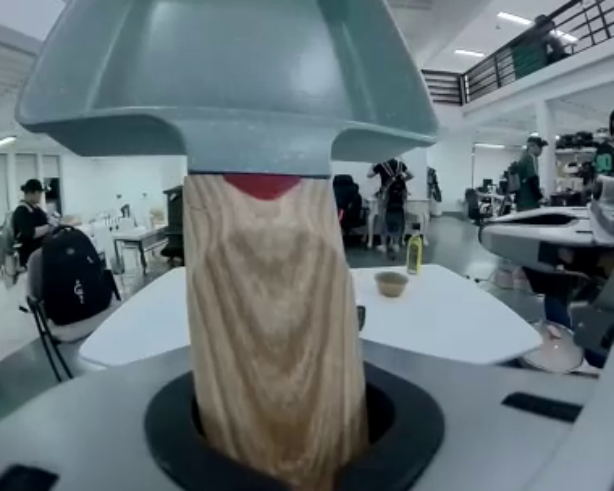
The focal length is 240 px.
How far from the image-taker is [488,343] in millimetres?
527

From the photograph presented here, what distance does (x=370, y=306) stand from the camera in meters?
0.75

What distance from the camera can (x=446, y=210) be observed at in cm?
632.0

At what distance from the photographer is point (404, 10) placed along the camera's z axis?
4.84m

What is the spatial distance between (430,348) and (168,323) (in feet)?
2.22

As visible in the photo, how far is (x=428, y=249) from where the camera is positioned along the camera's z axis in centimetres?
367.9

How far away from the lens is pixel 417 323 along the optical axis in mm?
643

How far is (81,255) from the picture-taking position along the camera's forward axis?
940 mm

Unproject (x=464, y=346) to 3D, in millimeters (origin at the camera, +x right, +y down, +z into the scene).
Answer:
(377, 250, 534)

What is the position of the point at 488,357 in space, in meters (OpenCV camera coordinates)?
(0.411, 0.265, 0.482)

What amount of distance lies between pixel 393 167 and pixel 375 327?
3019mm

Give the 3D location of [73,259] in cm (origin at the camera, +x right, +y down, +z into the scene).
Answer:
(-114.0, 11.5, 90.5)

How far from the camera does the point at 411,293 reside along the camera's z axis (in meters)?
0.80

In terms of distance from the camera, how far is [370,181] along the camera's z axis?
12.818ft
